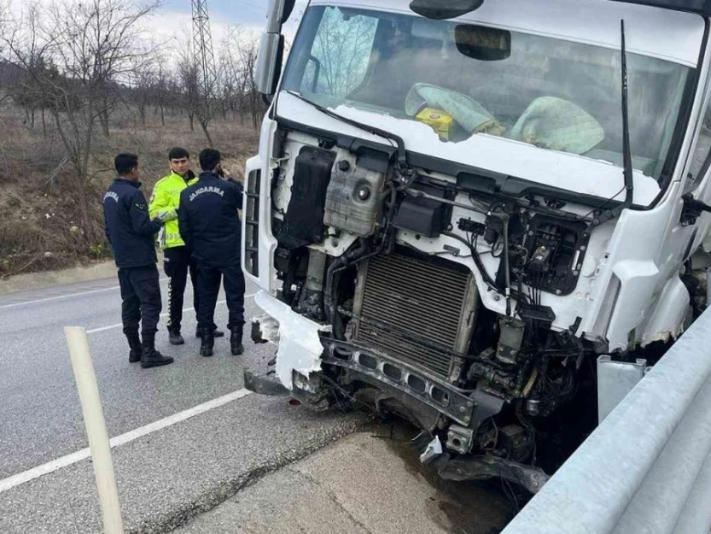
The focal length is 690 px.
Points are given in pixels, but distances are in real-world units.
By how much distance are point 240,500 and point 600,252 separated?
2253mm

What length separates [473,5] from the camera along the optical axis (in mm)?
3763

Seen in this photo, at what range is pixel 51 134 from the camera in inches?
772

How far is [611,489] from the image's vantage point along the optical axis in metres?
1.63

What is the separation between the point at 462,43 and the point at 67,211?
1504cm

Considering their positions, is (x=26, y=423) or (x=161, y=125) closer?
(x=26, y=423)

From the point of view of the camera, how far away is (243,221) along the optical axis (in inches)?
178

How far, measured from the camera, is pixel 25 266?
1462cm

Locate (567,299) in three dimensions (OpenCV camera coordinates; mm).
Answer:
(1066, 164, 3428)

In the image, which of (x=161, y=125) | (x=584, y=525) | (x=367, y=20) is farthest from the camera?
(x=161, y=125)

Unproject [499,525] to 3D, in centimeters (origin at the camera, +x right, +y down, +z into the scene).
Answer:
(79, 142, 376)

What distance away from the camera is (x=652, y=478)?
2.05m

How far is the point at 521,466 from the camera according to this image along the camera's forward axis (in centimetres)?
359

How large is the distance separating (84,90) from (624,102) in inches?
692

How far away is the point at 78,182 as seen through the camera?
1723 centimetres

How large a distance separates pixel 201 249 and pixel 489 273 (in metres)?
3.16

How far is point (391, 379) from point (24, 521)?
1.97 m

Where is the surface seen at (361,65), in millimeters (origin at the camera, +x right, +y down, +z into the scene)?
(37, -1208, 4144)

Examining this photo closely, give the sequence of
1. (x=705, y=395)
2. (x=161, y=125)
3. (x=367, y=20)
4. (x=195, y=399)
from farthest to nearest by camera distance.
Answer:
1. (x=161, y=125)
2. (x=195, y=399)
3. (x=367, y=20)
4. (x=705, y=395)

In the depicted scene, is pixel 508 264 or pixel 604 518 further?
pixel 508 264

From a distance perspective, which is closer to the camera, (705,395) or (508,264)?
(705,395)

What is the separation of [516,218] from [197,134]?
81.9 feet

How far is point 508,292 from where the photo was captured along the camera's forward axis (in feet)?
11.6
